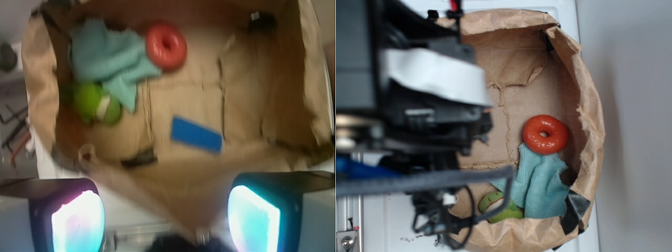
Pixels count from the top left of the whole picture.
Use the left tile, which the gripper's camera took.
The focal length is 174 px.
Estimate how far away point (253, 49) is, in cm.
24.0
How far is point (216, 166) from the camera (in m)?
0.235
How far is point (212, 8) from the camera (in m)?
0.215
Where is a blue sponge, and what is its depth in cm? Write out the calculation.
Pixel: (196, 135)
Endpoints: (171, 127), (221, 141)
Span in pixels = √((221 - 171)² + (141 - 127)²) = 52 px
Actual span ≈ 7.2 cm
Depth = focal length · actual span / span in pixels = 174 · 7.2 / 52 = 24.1 cm
